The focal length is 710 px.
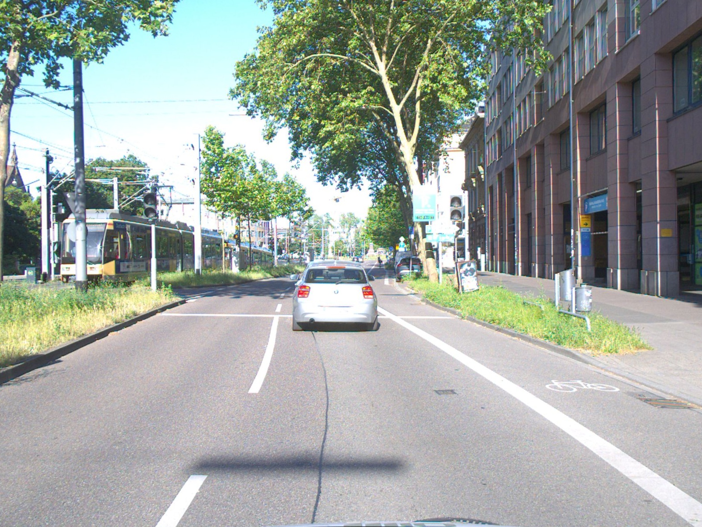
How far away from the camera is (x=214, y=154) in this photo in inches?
1621

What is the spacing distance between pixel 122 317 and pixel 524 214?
35.4 m

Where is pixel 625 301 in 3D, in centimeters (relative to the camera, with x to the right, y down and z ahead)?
(769, 103, 1971)

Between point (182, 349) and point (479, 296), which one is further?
point (479, 296)

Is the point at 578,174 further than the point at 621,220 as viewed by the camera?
Yes

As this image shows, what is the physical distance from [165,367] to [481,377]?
14.1ft

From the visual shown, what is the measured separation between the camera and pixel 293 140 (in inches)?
1630

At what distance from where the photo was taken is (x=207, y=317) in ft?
58.1

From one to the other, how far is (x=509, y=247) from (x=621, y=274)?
26.3m

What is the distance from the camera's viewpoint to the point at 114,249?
33526 mm

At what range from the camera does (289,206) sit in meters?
68.5

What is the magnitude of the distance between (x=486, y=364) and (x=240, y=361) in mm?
3604

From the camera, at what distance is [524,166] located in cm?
4637

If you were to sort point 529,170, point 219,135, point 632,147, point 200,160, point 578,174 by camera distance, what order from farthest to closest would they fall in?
point 529,170 > point 219,135 > point 200,160 > point 578,174 > point 632,147

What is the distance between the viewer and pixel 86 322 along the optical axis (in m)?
13.2

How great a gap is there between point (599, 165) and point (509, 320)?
17.1 m

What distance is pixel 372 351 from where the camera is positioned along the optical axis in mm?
11585

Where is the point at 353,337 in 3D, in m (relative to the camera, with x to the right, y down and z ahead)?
(0.05, 1.35, 13.66)

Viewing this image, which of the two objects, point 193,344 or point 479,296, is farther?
point 479,296

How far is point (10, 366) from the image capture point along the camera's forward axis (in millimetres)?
9024

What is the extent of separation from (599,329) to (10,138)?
12.2 meters

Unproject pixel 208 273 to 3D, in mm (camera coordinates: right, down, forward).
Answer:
(-7856, 549, 39258)

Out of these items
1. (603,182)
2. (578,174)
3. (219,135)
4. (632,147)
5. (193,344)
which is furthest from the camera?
(219,135)
